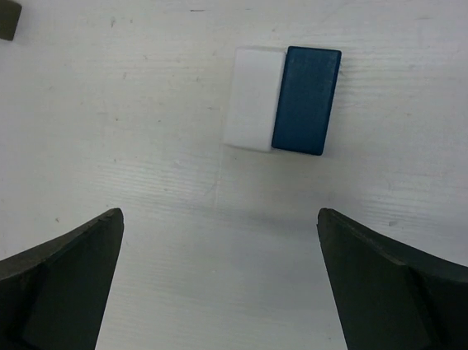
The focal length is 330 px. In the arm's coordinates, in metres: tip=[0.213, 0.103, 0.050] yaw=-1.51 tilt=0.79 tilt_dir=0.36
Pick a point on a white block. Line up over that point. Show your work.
White block: at (257, 69)
Where the gripper would land: (252, 185)
Gap right in the image ≈ 0.005 m
Gap up in the image ≈ 0.071 m
Image right, in the arm's axes = (cos(yaw), sin(yaw)) = (cos(-1.51), sin(-1.51)) = (0.061, -0.998)
Image up, in the arm's axes = (-sin(yaw), cos(yaw)) = (0.998, 0.061)
Move = gap right × image right + gap up × image up = 0.005 × (0.061, -0.998) + 0.071 × (0.998, 0.061) = (0.071, -0.001) m
Target = tip + move = (0.213, 0.103) + (0.071, -0.001) = (0.284, 0.102) m
Length of the move = √(0.071² + (-0.001)²) = 0.071 m
Lined up before moving (within 0.02 m)? 0.071 ≥ 0.02, so no
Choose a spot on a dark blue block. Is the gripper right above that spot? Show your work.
Dark blue block: at (311, 67)
Where the gripper would land: (252, 185)
Gap right in the image ≈ 0.035 m
Gap up in the image ≈ 0.070 m
Image right, in the arm's axes = (cos(yaw), sin(yaw)) = (cos(-1.51), sin(-1.51)) = (0.061, -0.998)
Image up, in the arm's axes = (-sin(yaw), cos(yaw)) = (0.998, 0.061)
Move = gap right × image right + gap up × image up = 0.035 × (0.061, -0.998) + 0.070 × (0.998, 0.061) = (0.072, -0.031) m
Target = tip + move = (0.213, 0.103) + (0.072, -0.031) = (0.285, 0.072) m
Length of the move = √(0.072² + (-0.031)²) = 0.078 m
Lined up (within 0.02 m)? 0.078 ≥ 0.02, so no
